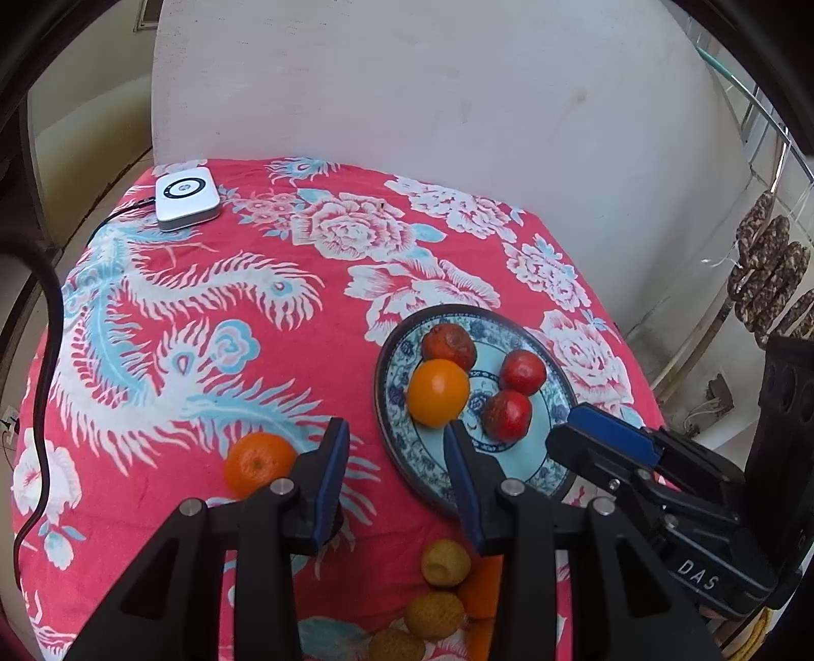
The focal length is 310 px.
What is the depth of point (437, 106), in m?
0.281
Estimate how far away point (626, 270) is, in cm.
60.1
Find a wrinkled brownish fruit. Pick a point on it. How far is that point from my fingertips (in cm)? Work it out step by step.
Where the fingertips would meet: at (392, 429), depth ≈ 13.1 cm
Wrinkled brownish fruit: at (447, 340), depth ≈ 17.1 cm
Ahead = object depth - fingertip depth = 17.1 - 13.1 = 4.0 cm
Right of the fingertips ≈ 3.1 cm
Down from the fingertips ≈ -3.9 cm
Total distance = √(ahead² + right² + down²) = √(4.0² + 3.1² + (-3.9)²) = 6.4 cm
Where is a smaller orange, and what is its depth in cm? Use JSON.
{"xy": [478, 593], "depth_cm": 10.1}
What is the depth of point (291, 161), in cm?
29.8
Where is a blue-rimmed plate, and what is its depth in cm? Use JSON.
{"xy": [413, 446], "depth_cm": 15.6}
